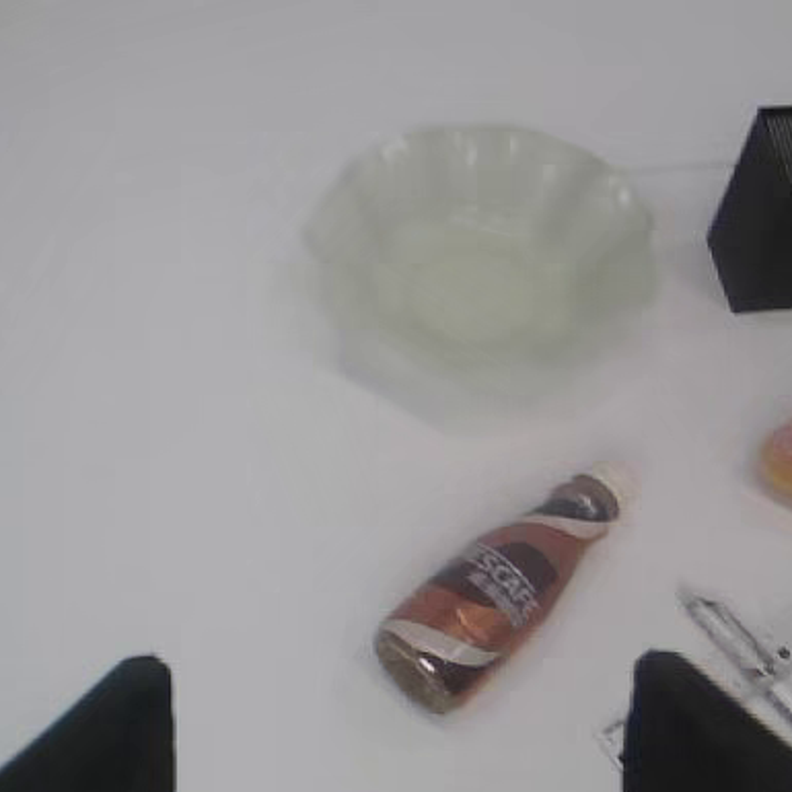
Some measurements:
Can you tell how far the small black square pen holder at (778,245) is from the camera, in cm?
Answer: 61.1 centimetres
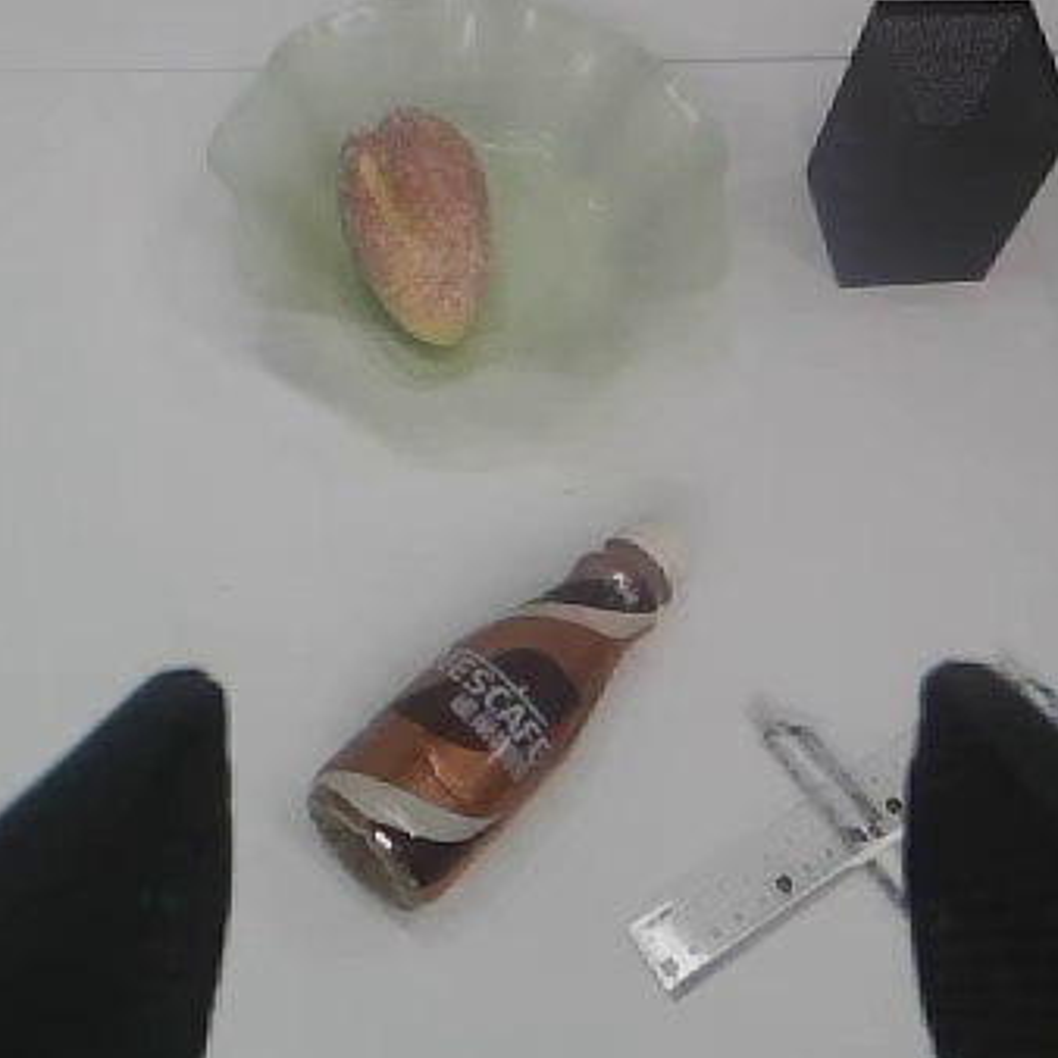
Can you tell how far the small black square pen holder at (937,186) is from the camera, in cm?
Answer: 64.6 centimetres
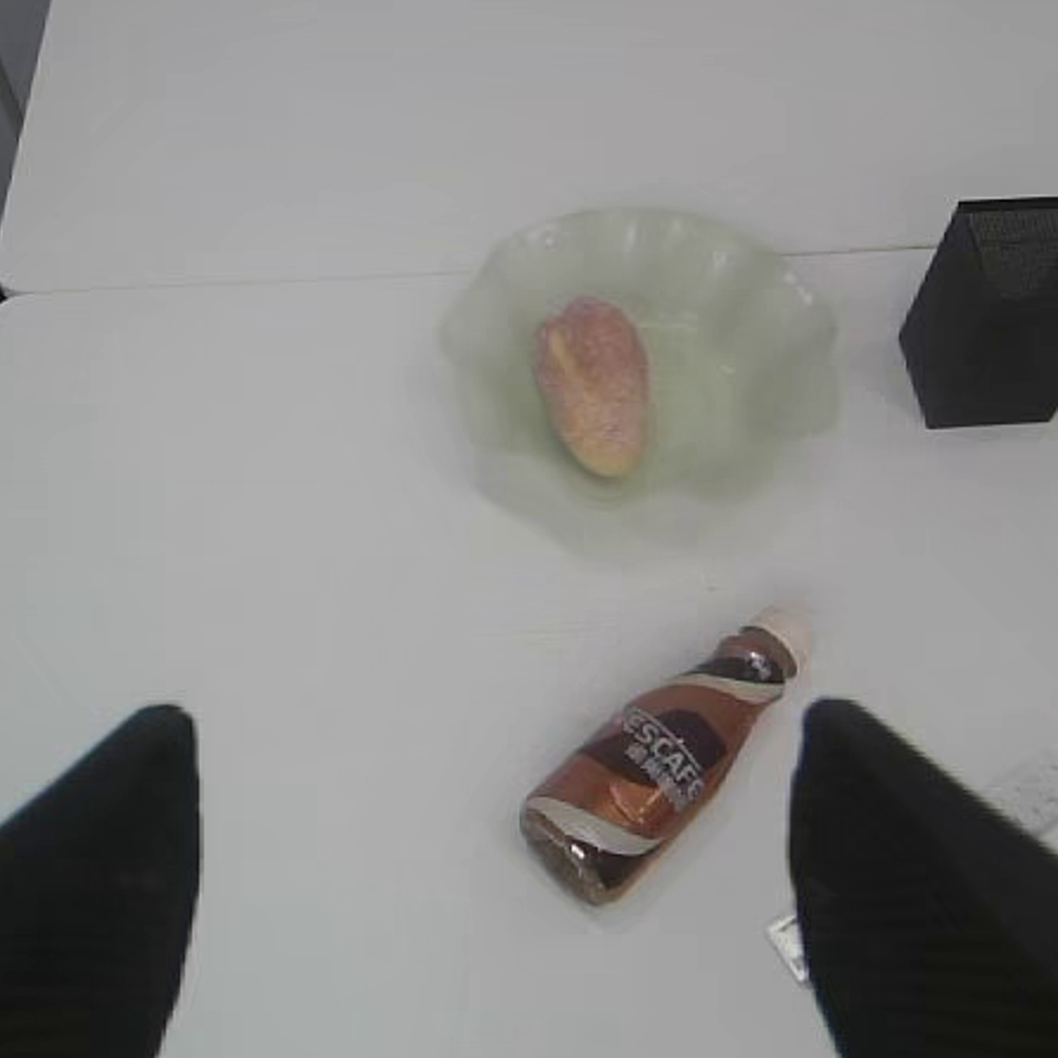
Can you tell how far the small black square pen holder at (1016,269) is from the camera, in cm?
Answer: 65.3 centimetres
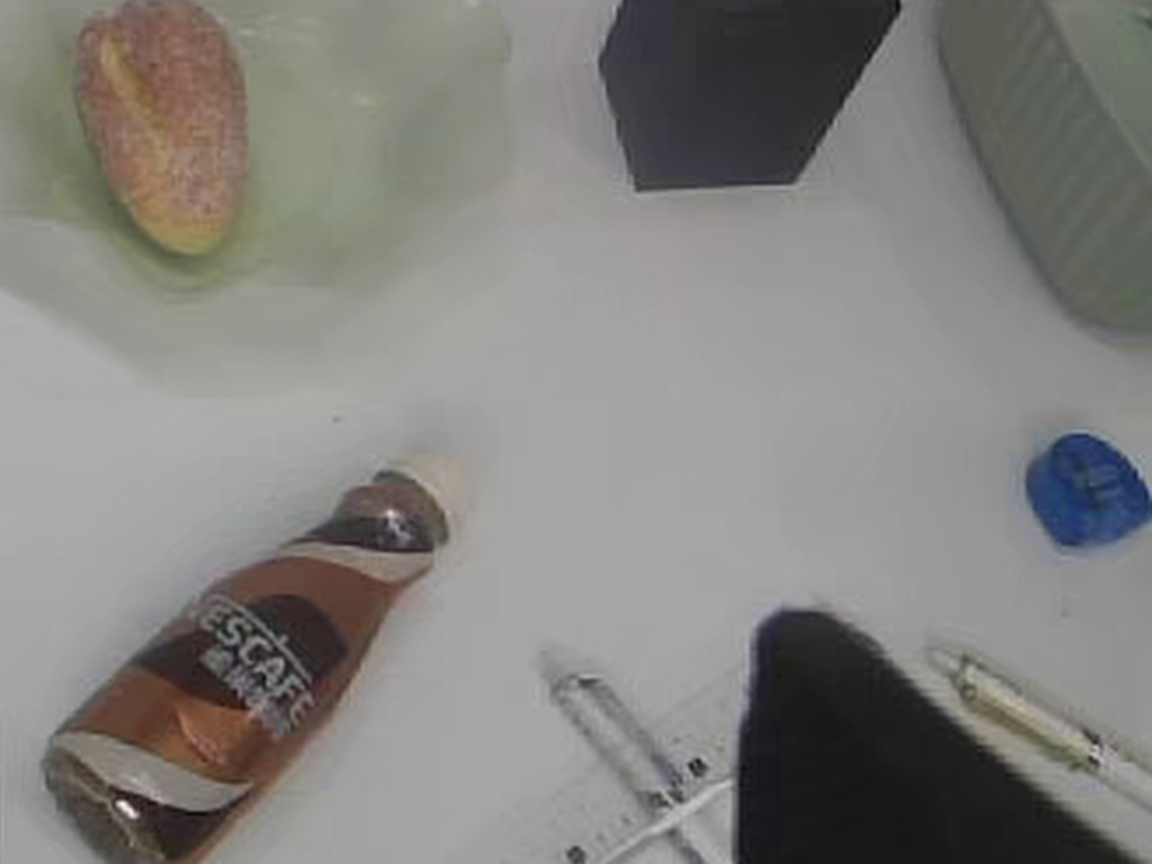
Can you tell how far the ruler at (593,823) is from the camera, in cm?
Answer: 55.7 centimetres
